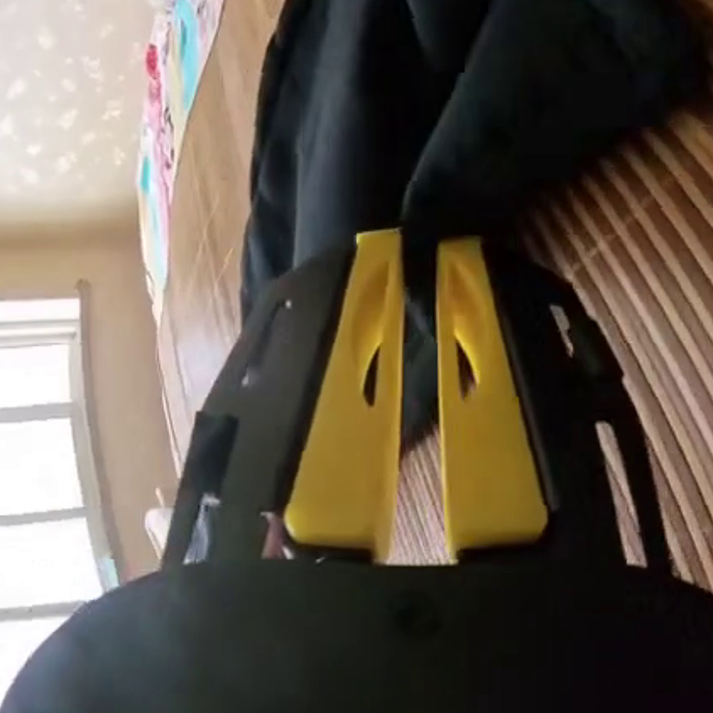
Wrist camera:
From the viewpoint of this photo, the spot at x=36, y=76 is 1.23 m away.
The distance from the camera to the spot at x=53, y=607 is 1.64 m.
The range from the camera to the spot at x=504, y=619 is 0.05 m.
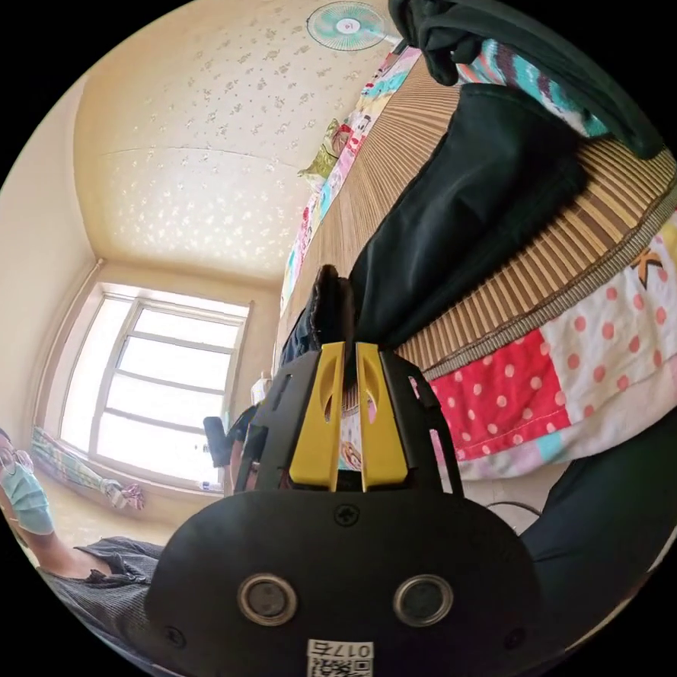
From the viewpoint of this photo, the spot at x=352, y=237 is 0.50 m away.
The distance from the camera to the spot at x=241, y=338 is 2.04 m.
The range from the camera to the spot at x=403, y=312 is 0.21 m.
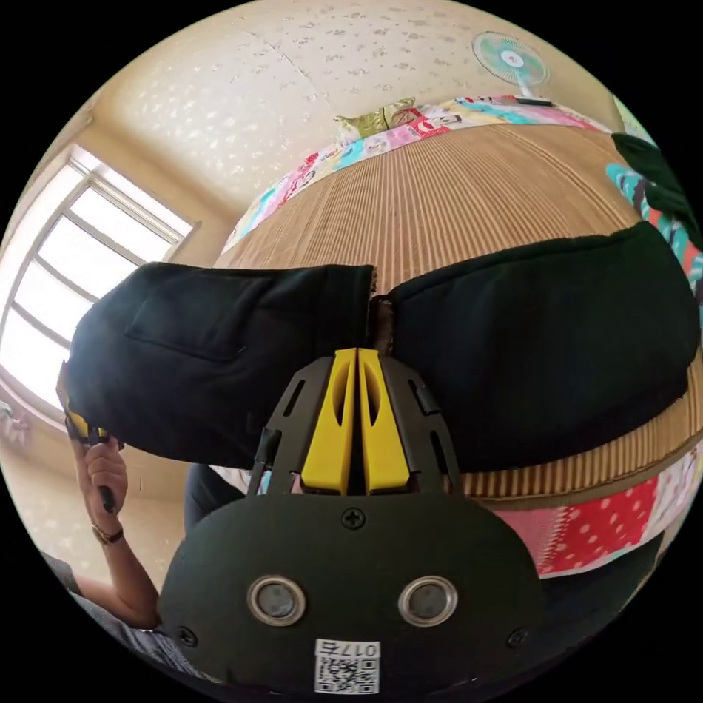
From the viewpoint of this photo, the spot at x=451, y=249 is 0.21 m away.
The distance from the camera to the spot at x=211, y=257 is 1.48 m.
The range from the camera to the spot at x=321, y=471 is 0.06 m.
